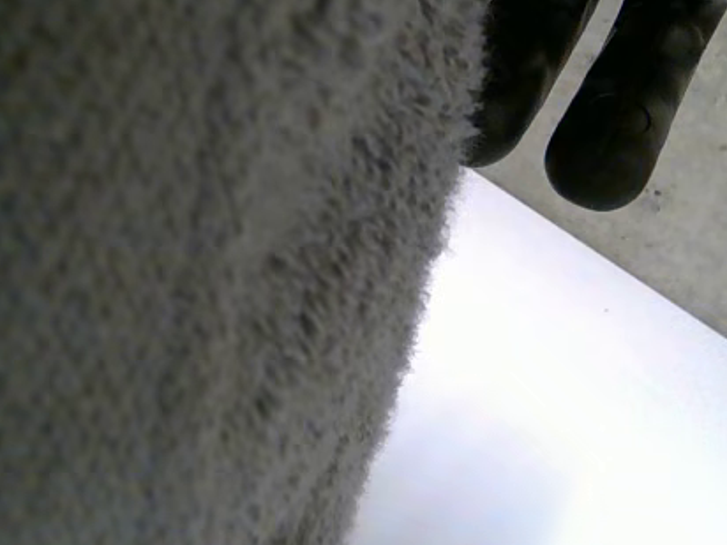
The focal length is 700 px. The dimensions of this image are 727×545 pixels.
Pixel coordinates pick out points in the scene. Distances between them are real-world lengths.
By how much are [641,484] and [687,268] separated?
25.0 cm

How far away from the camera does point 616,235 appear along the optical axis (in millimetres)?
642

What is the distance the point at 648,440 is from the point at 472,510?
0.157 metres

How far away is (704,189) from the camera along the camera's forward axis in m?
0.588

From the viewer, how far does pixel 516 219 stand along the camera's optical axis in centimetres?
65.2

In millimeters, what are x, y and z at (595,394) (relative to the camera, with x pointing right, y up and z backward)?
(163, -85, -493)

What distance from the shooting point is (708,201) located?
0.589 metres

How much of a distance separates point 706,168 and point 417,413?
0.350 meters

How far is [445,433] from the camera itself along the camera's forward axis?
423 mm

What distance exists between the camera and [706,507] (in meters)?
0.439

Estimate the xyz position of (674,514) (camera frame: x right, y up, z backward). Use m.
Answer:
(0.189, -0.146, -0.428)

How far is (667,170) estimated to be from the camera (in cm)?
60.1

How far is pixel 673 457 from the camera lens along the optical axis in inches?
18.41

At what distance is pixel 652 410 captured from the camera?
498mm

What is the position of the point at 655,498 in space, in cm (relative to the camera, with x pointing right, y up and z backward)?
(18.0, -13.8, -43.4)
